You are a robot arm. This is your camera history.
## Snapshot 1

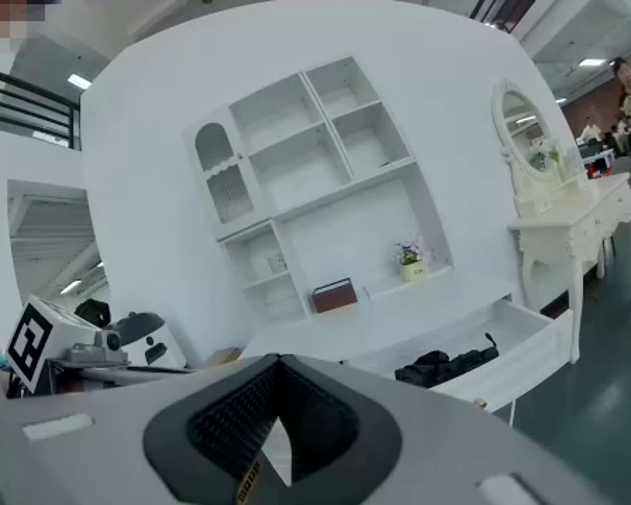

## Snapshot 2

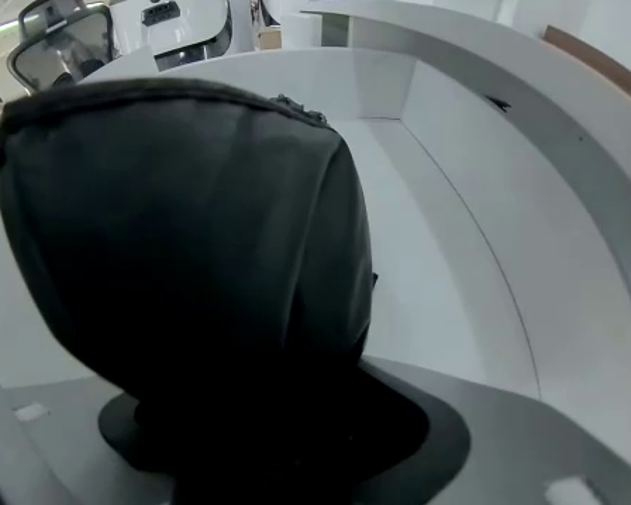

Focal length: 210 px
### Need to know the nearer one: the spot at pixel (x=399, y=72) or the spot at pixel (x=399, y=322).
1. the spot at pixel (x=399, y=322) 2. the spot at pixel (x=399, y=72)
1. the spot at pixel (x=399, y=322)

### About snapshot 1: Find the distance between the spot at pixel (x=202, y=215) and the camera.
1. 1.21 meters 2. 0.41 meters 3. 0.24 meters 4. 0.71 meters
1. 1.21 meters

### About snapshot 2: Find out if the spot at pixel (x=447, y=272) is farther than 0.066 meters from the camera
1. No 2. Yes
2. Yes

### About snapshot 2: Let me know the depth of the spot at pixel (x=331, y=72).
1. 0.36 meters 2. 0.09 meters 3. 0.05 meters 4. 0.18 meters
4. 0.18 meters

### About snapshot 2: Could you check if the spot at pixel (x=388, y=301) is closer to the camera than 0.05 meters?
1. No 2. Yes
1. No

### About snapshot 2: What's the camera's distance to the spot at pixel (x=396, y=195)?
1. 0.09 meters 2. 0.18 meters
2. 0.18 meters

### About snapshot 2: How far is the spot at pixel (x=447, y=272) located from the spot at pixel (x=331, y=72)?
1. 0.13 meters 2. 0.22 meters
2. 0.22 meters

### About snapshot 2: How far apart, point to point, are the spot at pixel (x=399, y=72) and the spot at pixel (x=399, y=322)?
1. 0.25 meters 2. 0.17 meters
1. 0.25 meters

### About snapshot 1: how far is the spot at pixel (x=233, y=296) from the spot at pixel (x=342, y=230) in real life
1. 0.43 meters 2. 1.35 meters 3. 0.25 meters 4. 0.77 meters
4. 0.77 meters

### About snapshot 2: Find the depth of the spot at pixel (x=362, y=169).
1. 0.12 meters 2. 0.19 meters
2. 0.19 meters

